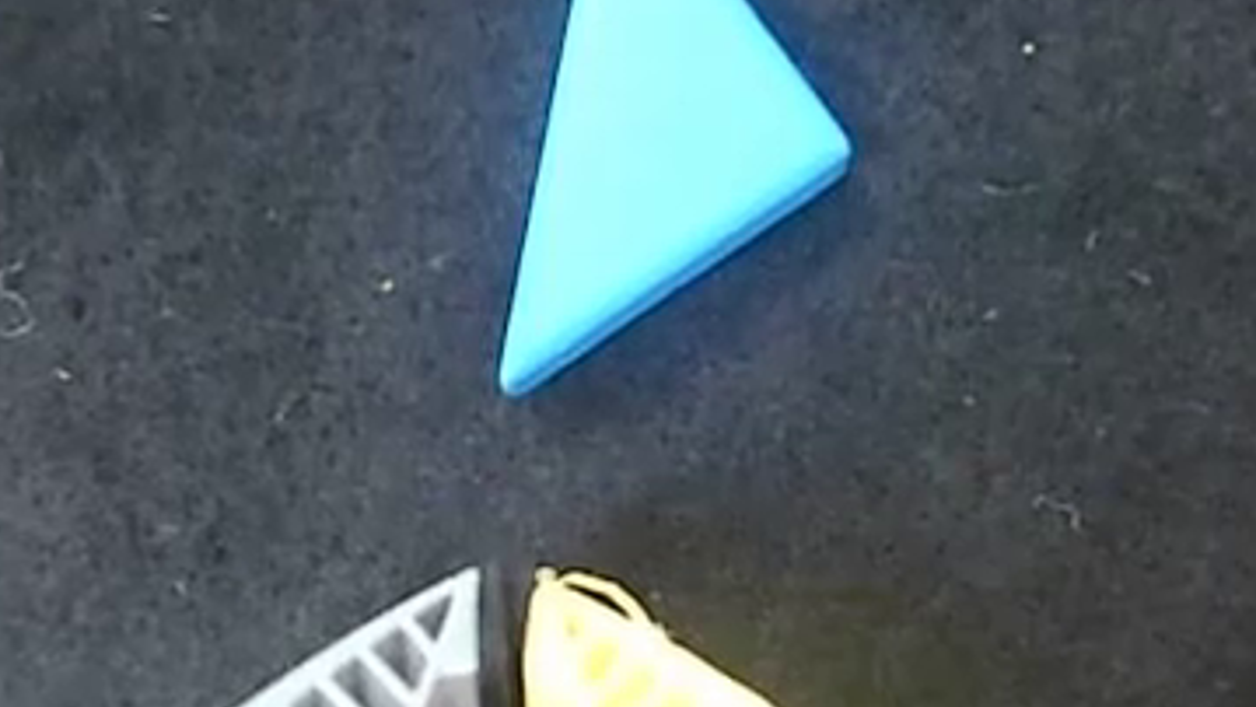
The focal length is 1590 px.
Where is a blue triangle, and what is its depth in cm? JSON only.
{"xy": [662, 138], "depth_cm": 12.6}
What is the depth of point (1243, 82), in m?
0.13
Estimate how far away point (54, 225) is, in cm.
13.9
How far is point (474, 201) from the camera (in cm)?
13.6
